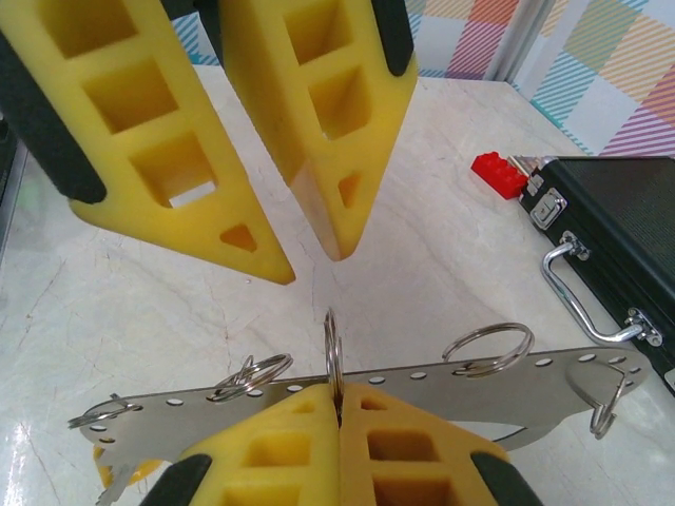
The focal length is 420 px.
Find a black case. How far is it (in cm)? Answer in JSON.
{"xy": [619, 210], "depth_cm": 39.7}
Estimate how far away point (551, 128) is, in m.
0.65
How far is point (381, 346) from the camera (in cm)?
31.9
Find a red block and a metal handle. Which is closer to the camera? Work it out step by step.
Red block: at (498, 173), depth ~ 48.9 cm
Metal handle: at (571, 245), depth ~ 40.4 cm
Depths: 40.4 < 48.9
Closer to the camera: metal handle
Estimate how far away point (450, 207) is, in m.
0.46
